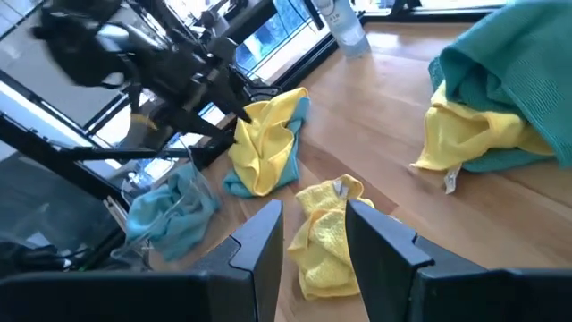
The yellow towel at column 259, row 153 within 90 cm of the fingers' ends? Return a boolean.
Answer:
True
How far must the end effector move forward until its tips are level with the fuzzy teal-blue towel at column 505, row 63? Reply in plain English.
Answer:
That'd be 20.3 cm.
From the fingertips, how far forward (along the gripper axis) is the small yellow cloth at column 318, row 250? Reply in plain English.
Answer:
17.2 cm more.
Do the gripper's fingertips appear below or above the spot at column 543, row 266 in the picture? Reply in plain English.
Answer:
In the picture, the gripper's fingertips are above the spot at column 543, row 266.
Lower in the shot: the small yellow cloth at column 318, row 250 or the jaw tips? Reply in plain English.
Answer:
In the shot, the small yellow cloth at column 318, row 250 appears lower than the jaw tips.
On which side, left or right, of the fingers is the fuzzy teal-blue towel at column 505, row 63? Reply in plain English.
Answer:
right
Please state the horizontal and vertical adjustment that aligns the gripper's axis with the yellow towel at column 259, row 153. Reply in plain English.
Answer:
Aligning the claw with the yellow towel at column 259, row 153 in the gripper's frame takes 7.0 cm to the left and 12.1 cm down.
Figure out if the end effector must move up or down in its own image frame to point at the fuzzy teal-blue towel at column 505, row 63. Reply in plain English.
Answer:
It has to go up to point at the fuzzy teal-blue towel at column 505, row 63.
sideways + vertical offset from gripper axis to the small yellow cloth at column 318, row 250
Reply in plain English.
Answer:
To center the small yellow cloth at column 318, row 250 on the tool axis, the gripper moves 2.0 cm to the right and 15.1 cm down.
